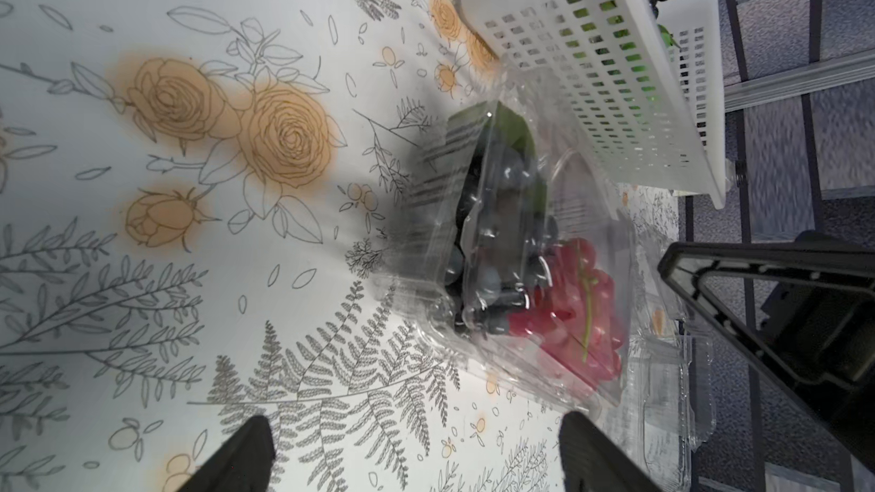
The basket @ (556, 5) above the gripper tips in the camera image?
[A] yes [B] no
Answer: [A]
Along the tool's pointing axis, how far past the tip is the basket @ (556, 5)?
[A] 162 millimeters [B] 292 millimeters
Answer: [A]
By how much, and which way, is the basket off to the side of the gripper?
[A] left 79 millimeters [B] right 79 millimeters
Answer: [B]
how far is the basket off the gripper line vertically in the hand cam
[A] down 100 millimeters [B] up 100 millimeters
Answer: [B]
